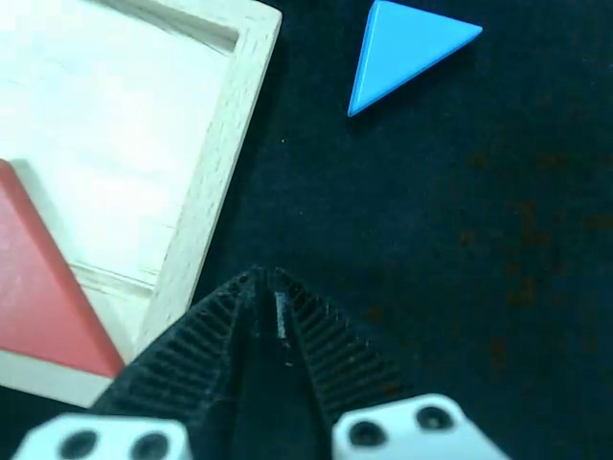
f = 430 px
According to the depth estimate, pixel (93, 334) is 5.2 in from the camera.
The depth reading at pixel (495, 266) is 5.5 in.
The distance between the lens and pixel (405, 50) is 5.0 in.
